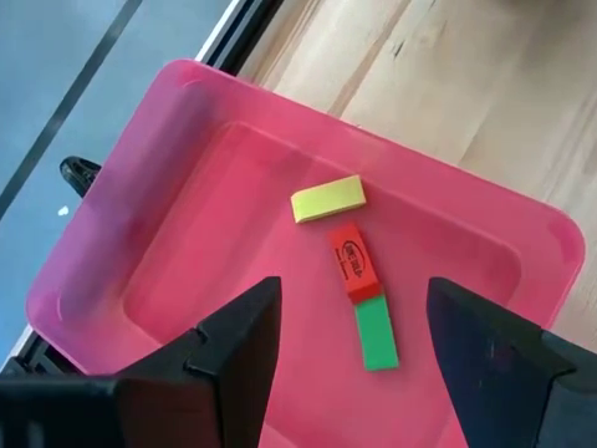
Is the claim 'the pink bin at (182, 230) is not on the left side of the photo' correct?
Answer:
no
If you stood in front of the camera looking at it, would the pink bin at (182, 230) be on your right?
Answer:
yes
